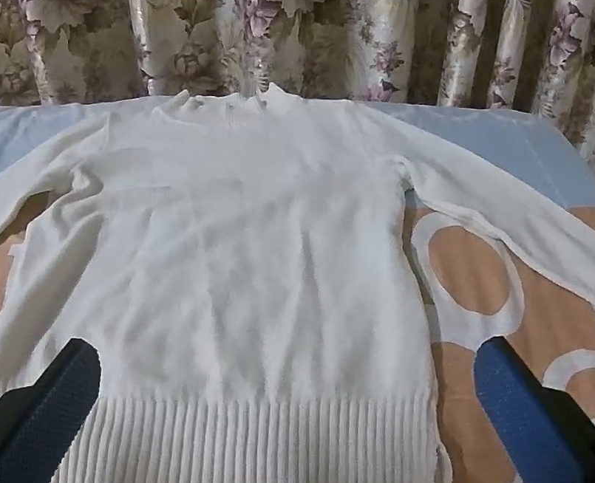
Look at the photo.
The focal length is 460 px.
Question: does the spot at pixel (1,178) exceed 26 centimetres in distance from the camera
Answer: yes

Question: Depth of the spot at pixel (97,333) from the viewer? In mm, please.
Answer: Approximately 326 millimetres.

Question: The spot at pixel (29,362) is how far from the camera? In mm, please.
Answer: 299 millimetres.

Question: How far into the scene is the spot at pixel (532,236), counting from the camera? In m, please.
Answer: 0.413 metres, roughly.

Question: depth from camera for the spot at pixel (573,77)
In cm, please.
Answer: 66.6 centimetres, roughly.

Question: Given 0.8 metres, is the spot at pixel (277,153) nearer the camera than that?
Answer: yes

